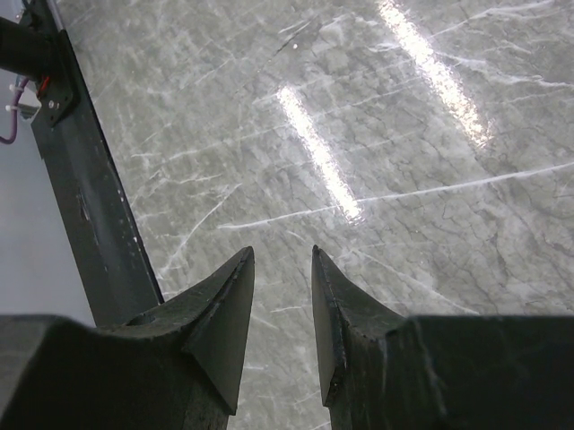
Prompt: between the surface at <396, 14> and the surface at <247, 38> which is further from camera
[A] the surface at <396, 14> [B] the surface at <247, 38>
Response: [B] the surface at <247, 38>

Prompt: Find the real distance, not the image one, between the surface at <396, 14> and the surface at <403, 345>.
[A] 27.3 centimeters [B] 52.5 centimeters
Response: [A] 27.3 centimeters

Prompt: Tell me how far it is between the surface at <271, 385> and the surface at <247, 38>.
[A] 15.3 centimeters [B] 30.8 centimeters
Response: [B] 30.8 centimeters

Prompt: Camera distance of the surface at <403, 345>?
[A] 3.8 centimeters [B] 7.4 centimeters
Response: [A] 3.8 centimeters

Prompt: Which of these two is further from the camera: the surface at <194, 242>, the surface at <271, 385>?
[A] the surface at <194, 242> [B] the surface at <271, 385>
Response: [A] the surface at <194, 242>

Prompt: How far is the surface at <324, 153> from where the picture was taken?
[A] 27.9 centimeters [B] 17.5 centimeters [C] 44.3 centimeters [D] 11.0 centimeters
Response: [A] 27.9 centimeters

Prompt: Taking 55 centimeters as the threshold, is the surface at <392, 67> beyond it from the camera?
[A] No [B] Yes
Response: [A] No

